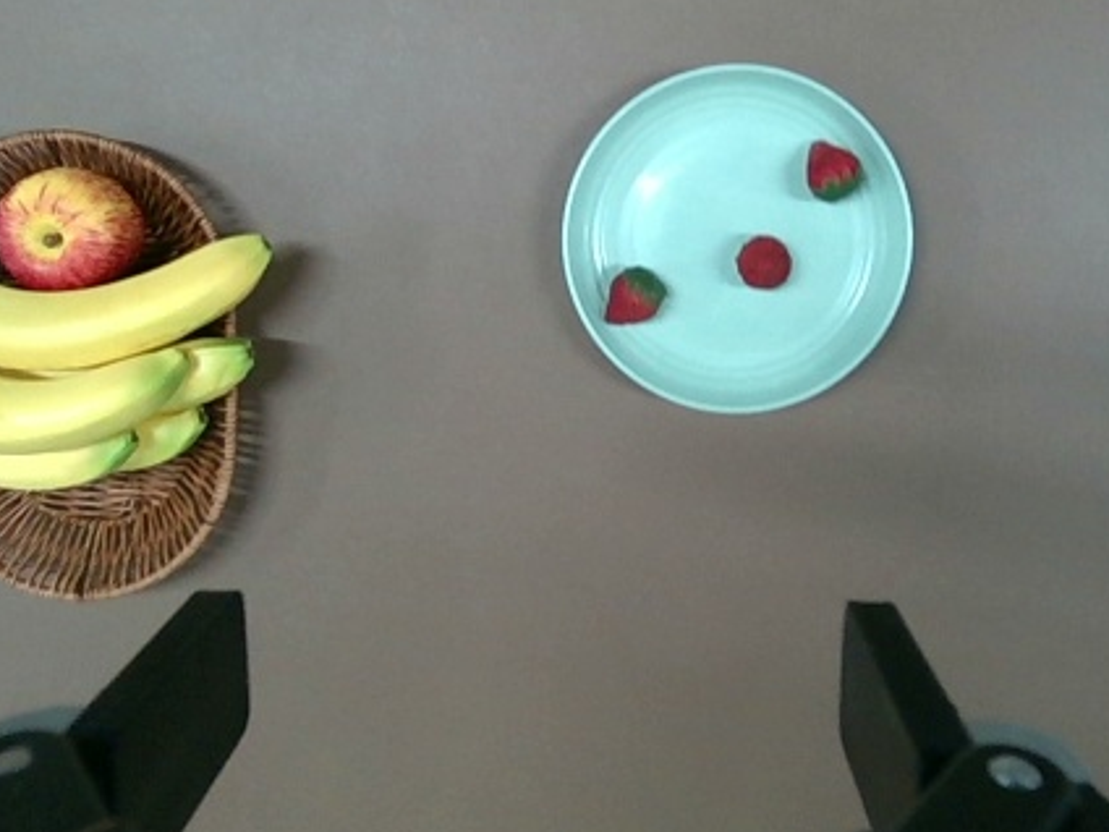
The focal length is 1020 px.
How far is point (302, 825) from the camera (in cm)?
65.0
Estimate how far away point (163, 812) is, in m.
0.122
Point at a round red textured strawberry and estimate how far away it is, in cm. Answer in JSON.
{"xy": [767, 262], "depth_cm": 58.1}
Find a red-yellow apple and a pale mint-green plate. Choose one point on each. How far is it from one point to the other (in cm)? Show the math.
Red-yellow apple: pixel (69, 231), depth ≈ 54.6 cm
Pale mint-green plate: pixel (697, 166), depth ≈ 59.3 cm
Difference across the image ≈ 34.6 cm
Depth difference = 59.3 - 54.6 = 4.7 cm
Straight-line distance = sqrt(difference across the image^2 + depth difference^2) = sqrt(34.6^2 + 4.7^2) = 34.9 cm
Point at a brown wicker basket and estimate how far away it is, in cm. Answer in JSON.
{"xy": [111, 537], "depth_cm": 62.3}
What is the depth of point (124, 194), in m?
0.572
